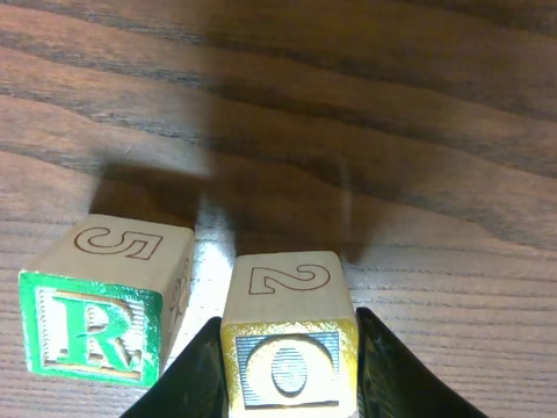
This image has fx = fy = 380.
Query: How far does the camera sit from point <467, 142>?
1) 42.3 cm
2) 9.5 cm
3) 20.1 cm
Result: 2) 9.5 cm
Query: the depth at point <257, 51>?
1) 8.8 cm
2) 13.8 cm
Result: 1) 8.8 cm
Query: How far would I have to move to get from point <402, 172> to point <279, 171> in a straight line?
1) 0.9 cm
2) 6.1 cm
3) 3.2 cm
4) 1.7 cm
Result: 3) 3.2 cm
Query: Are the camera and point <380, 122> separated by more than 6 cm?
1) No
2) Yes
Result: 2) Yes
